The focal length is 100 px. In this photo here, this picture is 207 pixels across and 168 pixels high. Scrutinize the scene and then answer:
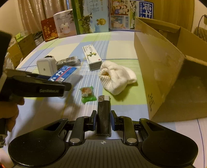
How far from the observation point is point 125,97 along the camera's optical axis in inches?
7.70

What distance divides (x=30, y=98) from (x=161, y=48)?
31.1 centimetres

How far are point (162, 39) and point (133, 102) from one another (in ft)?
0.42

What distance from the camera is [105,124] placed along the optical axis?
4.94 inches

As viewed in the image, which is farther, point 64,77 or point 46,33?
point 46,33

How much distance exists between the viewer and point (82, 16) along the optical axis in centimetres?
43.8

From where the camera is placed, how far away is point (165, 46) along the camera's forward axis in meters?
0.09

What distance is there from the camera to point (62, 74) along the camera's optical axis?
0.708 feet

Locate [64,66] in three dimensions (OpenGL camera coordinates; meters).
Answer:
(-0.103, 0.060, -0.241)

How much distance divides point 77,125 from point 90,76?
0.19 m

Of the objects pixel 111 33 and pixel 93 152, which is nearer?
pixel 93 152

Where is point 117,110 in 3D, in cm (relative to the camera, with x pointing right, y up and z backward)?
(2.8, -3.9, -17.8)

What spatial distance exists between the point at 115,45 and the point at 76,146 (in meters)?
0.40

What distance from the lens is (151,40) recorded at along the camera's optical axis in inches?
5.49

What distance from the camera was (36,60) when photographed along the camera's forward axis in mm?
371

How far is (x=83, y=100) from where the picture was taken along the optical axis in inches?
7.55

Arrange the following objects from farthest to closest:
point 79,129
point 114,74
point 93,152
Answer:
point 114,74
point 79,129
point 93,152

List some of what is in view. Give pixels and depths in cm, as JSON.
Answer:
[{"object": "black lighter", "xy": [103, 113], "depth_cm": 13.4}, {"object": "open cardboard box", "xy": [161, 64], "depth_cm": 10.9}]
